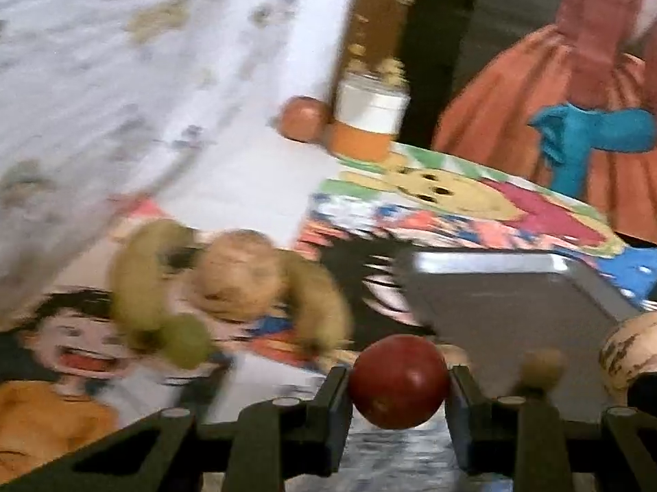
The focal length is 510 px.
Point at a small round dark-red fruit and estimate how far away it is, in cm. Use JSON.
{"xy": [399, 382], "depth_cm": 13.8}
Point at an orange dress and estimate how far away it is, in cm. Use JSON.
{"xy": [606, 70], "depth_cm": 83.2}
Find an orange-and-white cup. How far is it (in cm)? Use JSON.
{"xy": [368, 118], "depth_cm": 59.5}
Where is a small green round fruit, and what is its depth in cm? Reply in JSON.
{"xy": [184, 340], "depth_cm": 23.3}
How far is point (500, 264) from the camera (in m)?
0.43
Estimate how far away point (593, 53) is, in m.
0.82
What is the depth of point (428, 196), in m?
0.57
